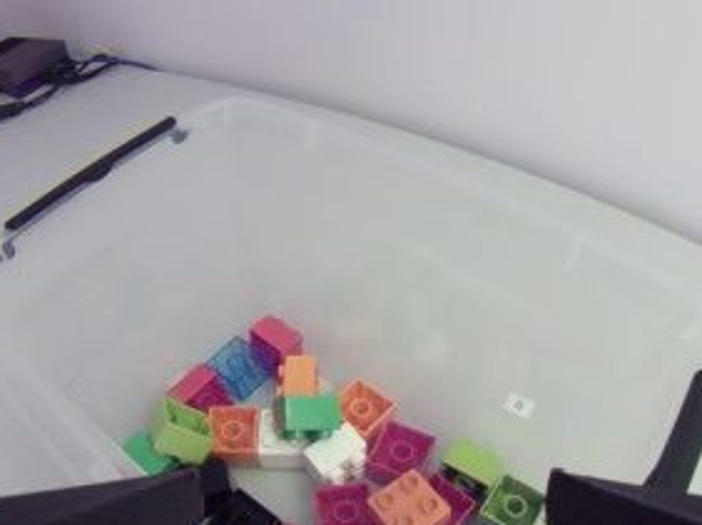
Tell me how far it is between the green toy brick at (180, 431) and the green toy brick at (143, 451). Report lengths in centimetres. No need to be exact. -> Best guess: 3 cm.
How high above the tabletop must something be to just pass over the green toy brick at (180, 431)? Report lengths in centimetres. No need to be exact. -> Its top is 5 cm up.
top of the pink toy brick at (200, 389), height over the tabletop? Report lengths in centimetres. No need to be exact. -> Its top is 4 cm up.
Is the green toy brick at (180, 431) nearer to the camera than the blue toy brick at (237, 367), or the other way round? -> That would be the green toy brick.
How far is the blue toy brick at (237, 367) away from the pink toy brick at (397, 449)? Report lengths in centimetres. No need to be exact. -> Around 12 cm, point to point.
